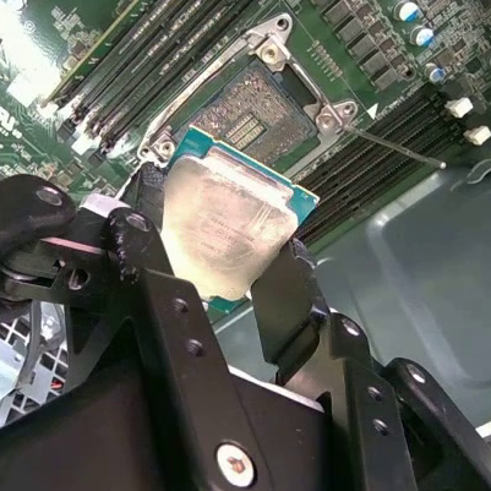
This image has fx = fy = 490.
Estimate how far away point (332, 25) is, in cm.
22.7
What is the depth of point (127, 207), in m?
0.12
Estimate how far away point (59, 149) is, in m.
0.27
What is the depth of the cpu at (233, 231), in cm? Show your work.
True size: about 4.0 cm
Edge pixels: (163, 190), (274, 255)
Size in the image = sqrt((274 - 163)^2 + (255 - 190)^2) = 129 px
Depth = focal length * true size / size in the image = 490 * 4.0 / 129 = 15.2 cm
